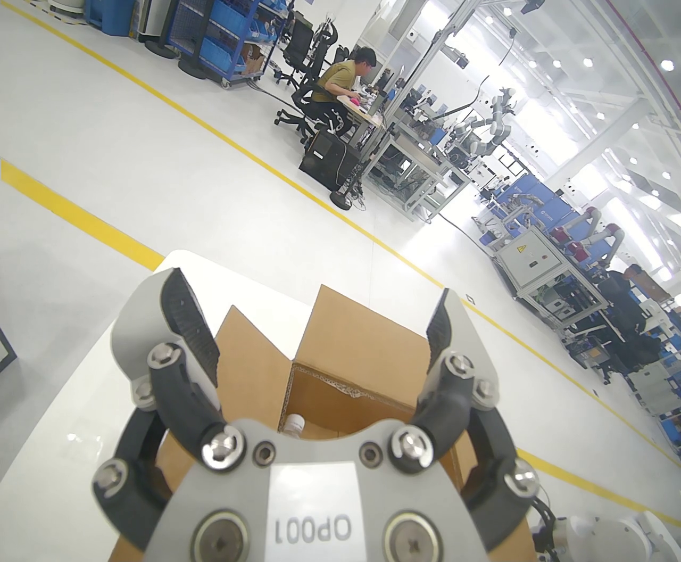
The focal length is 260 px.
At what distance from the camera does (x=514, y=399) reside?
2.236m

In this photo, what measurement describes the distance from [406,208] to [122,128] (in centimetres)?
341.8

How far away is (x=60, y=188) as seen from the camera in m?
1.186

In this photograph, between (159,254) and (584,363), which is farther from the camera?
(584,363)

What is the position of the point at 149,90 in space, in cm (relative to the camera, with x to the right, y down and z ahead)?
(-156.7, -168.9, 215.4)

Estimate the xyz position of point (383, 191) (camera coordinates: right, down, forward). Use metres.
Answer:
(0.894, -1.316, 3.835)

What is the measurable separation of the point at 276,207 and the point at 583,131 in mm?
7906

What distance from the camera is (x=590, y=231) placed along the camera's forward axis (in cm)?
393.1

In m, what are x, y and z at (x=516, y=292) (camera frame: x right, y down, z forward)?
(3.122, 0.236, 4.015)

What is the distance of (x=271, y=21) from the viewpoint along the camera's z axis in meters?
2.997

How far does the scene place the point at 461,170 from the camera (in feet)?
12.047

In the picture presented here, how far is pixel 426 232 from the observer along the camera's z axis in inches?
146.52

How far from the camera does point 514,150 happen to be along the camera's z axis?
5.881 metres

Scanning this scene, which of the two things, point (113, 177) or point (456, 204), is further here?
point (456, 204)

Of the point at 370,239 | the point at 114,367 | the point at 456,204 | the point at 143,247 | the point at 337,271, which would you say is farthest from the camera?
the point at 456,204

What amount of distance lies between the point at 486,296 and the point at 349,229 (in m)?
2.321

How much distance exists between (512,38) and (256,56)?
4.957 m

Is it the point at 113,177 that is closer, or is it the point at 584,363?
the point at 113,177

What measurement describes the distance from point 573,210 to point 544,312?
2.316m

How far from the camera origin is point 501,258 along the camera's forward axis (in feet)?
14.516

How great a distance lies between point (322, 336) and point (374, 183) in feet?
12.722

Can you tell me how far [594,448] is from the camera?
2.504 m

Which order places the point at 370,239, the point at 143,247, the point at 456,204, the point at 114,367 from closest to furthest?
the point at 114,367 → the point at 143,247 → the point at 370,239 → the point at 456,204
